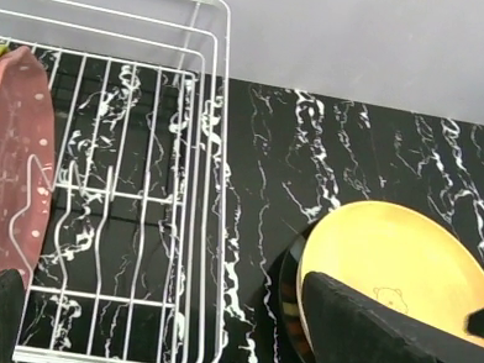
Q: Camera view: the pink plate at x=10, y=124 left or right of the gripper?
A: left
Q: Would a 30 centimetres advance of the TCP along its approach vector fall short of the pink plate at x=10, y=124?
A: no
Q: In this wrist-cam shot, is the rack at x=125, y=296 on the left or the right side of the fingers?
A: left
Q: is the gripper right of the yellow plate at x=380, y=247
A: no
